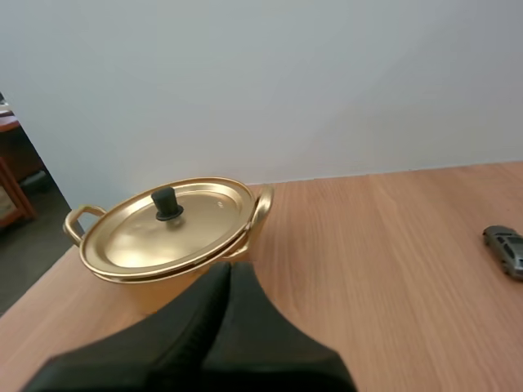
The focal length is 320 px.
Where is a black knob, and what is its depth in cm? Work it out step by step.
Location: (167, 203)
Endpoints: (159, 189), (172, 219)
Apparent span = √((172 - 159)² + (219 - 189)²) = 33 px
Real span ≈ 3.1 cm
Distance from the camera = focal length · real span / apparent span = 320 · 3.1 / 33 = 30.1 cm
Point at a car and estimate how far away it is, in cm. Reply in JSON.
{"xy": [507, 248], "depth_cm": 27.5}
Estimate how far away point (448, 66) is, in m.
0.397
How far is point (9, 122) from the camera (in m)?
1.684
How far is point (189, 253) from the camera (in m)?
0.257
